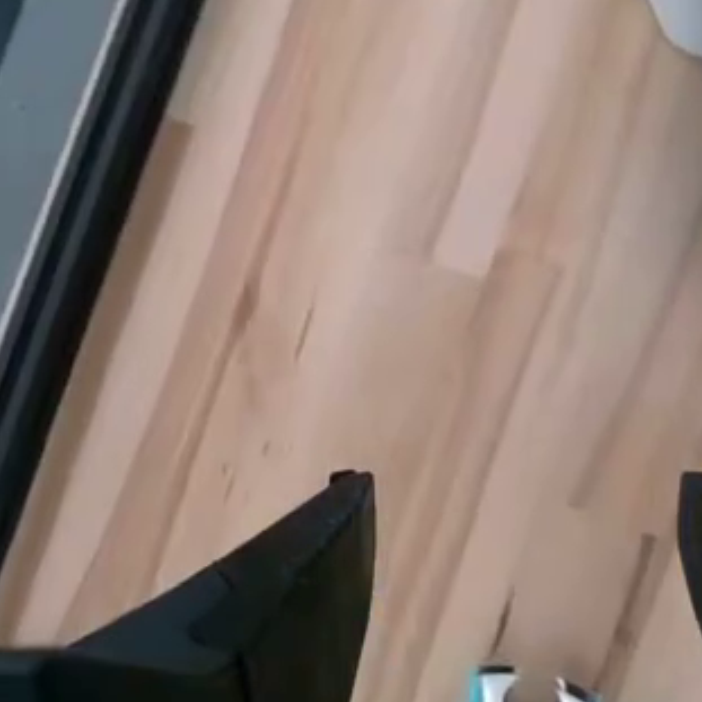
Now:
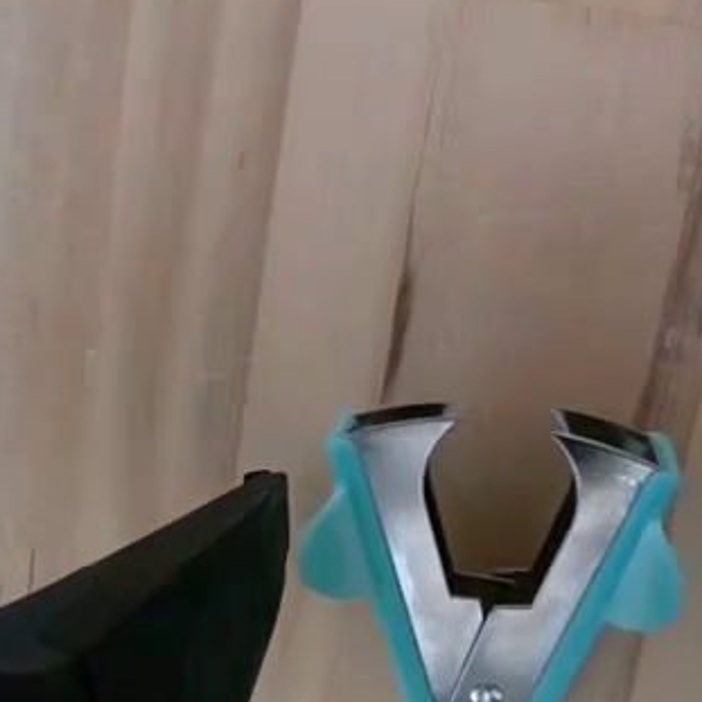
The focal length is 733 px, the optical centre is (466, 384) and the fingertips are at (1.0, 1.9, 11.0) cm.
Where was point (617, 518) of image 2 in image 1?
out of view
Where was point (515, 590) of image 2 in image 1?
out of view
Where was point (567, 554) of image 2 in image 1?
out of view
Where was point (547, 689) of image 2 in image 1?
out of view
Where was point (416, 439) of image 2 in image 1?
[504, 682]
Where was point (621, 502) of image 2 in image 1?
out of view
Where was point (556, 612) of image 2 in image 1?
out of view
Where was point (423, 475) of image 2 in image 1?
[504, 696]
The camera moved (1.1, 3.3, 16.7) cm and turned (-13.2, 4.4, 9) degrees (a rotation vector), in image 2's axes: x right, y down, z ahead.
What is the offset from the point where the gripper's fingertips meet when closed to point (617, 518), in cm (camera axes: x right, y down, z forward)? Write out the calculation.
Same point in image 1: out of view, so can't triangulate
Depth by eye ~ 9.1 cm
Right of the camera = (x - centre x) * depth / focal length = (617 - 466) * 9.1 / 733 = 1.9 cm
Down from the camera = (y - centre y) * depth / focal length = (518 - 384) * 9.1 / 733 = 1.7 cm
Offset = (right, down, depth) - fingertips = (1.9, 1.7, 9.1) - (1.0, 1.9, 11.0) = (0.9, -0.2, -1.9) cm
If I closed now, would that point be between the fingertips? yes
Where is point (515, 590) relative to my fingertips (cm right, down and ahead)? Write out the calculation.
Same point in image 1: out of view, so can't triangulate
Depth by eye ~ 10.5 cm
Right of the camera = (x - centre x) * depth / focal length = (515 - 466) * 10.5 / 733 = 0.7 cm
Down from the camera = (y - centre y) * depth / focal length = (590 - 384) * 10.5 / 733 = 3.0 cm
Offset = (right, down, depth) - fingertips = (0.7, 3.0, 10.5) - (1.0, 1.9, 11.0) = (-0.3, 1.1, -0.5) cm
If I closed now, would that point be between the fingertips? yes
